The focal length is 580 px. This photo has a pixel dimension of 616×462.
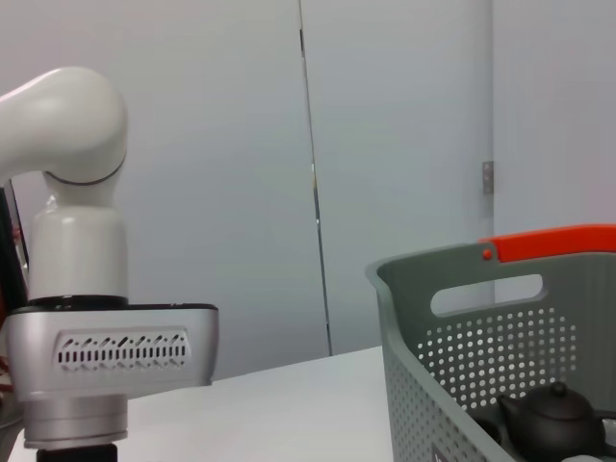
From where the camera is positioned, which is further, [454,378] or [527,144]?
[527,144]

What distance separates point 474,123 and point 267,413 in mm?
448

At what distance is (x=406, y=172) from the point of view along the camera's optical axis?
2.563ft

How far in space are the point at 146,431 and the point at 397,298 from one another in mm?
317

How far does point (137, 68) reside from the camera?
0.70 m

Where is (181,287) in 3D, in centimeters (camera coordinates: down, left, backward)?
(7.1, 17.8, -78.6)

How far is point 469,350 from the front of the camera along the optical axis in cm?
52.5

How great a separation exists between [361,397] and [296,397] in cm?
7.2

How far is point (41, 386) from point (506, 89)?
23.15 inches

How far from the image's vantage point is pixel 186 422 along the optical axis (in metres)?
0.63

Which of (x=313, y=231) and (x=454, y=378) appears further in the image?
(x=313, y=231)

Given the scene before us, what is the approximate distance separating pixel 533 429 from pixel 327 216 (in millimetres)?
383

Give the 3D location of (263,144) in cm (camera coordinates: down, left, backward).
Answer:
(-11.5, 6.5, -74.5)

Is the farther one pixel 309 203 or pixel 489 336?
pixel 309 203

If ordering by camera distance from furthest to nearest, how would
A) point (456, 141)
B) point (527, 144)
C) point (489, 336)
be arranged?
point (456, 141) > point (527, 144) > point (489, 336)

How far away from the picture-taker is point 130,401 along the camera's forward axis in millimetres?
682

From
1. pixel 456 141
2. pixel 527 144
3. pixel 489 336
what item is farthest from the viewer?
pixel 456 141

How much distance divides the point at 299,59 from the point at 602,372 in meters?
0.48

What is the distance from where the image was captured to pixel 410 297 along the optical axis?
496 millimetres

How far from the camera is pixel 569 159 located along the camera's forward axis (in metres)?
0.61

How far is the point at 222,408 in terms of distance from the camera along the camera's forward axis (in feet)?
2.12

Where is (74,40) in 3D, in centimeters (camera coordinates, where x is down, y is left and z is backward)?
(-22.4, 27.6, -68.0)

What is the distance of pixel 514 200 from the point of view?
0.72 m
